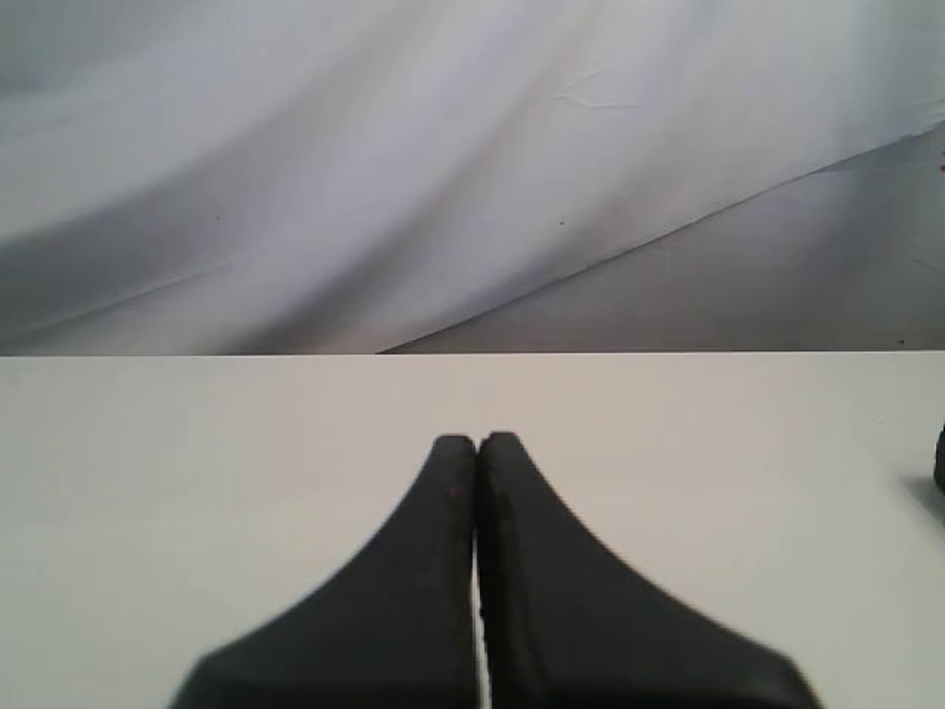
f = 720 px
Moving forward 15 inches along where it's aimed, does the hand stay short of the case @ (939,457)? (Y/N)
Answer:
N
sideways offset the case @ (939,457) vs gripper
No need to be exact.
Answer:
right: 0.28 metres
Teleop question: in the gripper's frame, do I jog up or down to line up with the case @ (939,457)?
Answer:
down
